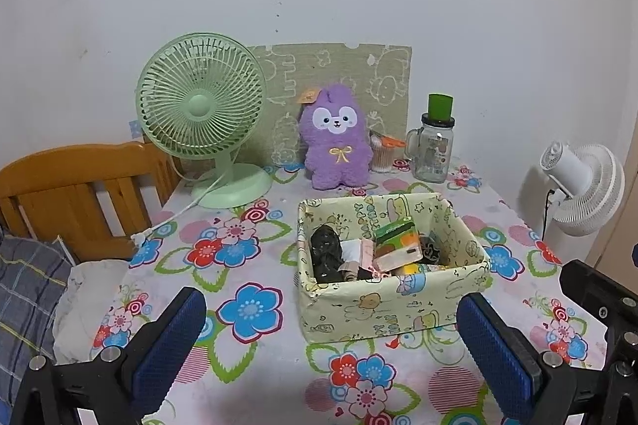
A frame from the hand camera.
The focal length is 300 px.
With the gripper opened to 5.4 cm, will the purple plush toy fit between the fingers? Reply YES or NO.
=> NO
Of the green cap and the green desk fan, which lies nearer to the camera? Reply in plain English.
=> The green desk fan, by the look of it.
